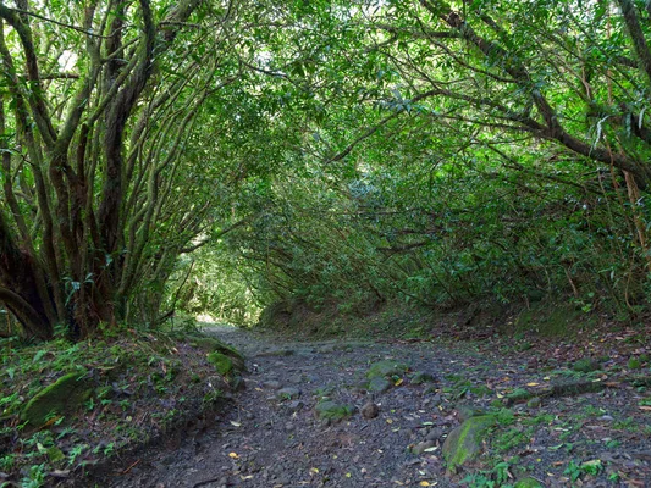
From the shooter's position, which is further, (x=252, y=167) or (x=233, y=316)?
(x=233, y=316)

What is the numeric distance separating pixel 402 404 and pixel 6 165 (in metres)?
4.08

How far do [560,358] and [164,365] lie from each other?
3.66 m

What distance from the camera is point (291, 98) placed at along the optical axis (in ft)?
14.6

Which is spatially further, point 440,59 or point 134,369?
point 440,59

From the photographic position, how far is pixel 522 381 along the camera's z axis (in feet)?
13.0

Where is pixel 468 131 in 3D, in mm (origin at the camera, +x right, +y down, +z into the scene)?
(1401, -1108, 4807)

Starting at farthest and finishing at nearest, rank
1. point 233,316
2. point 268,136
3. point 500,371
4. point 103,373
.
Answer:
point 233,316, point 268,136, point 500,371, point 103,373

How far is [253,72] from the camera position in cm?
489

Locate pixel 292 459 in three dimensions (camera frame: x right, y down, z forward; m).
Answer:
(-0.22, 1.42, 3.24)

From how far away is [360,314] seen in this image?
1039 cm

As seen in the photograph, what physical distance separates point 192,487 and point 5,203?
11.4ft

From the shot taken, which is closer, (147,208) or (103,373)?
(103,373)

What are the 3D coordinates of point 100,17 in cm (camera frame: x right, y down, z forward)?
(-217, -219, 475)

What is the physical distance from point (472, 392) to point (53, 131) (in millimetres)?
3920

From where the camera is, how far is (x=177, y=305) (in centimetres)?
1530

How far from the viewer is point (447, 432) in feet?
10.4

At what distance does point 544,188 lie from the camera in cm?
515

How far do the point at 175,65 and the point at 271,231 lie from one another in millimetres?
3872

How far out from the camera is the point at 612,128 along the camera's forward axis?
3.50 meters

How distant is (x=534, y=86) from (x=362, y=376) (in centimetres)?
284

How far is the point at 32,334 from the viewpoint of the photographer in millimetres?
4373

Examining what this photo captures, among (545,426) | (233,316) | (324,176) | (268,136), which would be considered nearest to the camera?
(545,426)
